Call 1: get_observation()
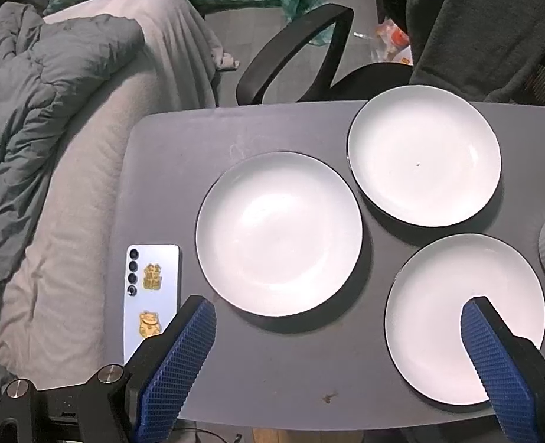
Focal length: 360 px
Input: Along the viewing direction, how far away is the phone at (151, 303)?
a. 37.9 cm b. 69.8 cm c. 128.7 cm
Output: a
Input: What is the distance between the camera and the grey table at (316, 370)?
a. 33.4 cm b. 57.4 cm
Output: a
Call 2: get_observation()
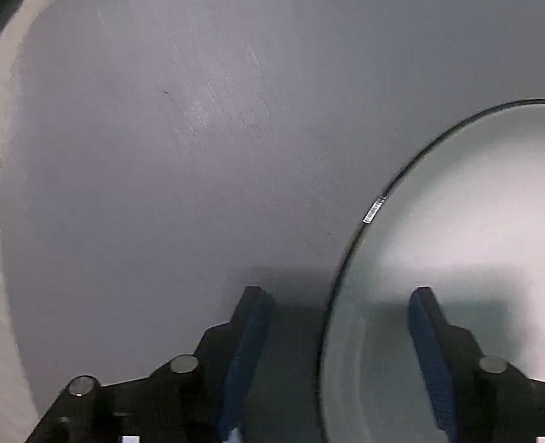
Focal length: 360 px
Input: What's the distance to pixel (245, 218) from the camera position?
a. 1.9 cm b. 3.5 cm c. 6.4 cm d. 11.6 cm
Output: d
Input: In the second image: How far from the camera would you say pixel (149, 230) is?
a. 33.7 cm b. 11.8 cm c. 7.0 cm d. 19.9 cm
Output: b
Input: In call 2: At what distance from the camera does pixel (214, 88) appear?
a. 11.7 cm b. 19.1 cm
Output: a
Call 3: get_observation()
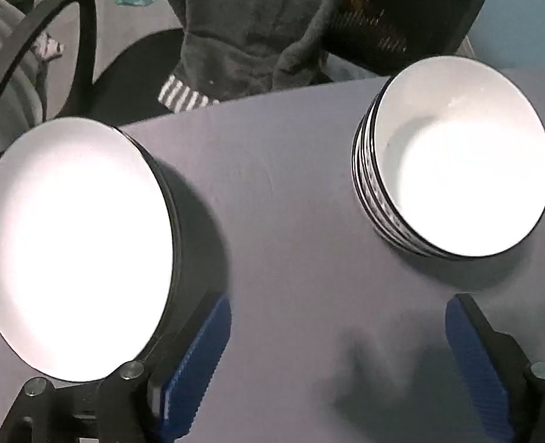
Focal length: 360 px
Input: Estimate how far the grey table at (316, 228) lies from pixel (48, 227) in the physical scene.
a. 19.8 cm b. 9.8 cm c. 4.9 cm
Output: a
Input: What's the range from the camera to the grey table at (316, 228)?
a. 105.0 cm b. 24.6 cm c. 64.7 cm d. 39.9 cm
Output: b
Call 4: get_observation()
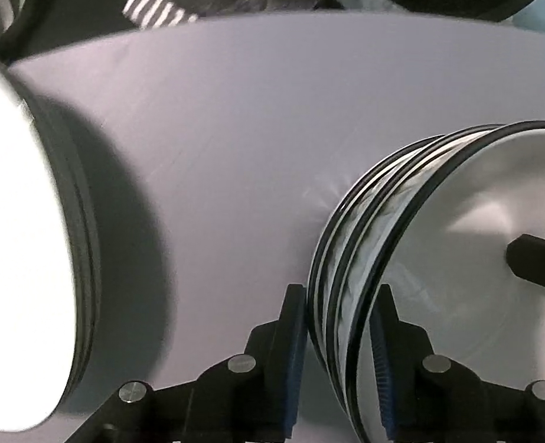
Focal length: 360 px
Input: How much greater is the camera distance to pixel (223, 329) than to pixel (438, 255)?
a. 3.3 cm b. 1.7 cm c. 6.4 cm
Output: a
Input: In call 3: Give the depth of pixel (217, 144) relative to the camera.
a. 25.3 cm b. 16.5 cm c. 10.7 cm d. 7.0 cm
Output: a
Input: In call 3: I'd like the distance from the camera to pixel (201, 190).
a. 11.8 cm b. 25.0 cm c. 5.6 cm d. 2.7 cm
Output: b
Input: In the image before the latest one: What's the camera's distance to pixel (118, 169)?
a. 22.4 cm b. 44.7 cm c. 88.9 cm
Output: a
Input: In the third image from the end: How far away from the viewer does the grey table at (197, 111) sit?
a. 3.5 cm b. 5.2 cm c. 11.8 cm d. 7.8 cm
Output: c
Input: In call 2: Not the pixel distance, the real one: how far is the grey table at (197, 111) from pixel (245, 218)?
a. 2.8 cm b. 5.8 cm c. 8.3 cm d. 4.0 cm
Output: d
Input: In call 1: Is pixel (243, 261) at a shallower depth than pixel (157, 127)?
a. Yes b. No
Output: a
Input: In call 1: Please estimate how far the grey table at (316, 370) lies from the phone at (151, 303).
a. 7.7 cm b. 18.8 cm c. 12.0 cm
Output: b
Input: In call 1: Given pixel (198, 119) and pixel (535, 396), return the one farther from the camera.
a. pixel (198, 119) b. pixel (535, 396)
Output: a
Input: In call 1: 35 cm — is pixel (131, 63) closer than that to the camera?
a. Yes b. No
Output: b
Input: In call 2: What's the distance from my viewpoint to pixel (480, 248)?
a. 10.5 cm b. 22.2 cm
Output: a
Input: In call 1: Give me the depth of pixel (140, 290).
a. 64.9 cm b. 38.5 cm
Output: b
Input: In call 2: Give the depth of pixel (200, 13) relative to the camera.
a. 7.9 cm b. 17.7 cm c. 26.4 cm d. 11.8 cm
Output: d
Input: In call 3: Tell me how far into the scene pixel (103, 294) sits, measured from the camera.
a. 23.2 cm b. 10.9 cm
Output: a
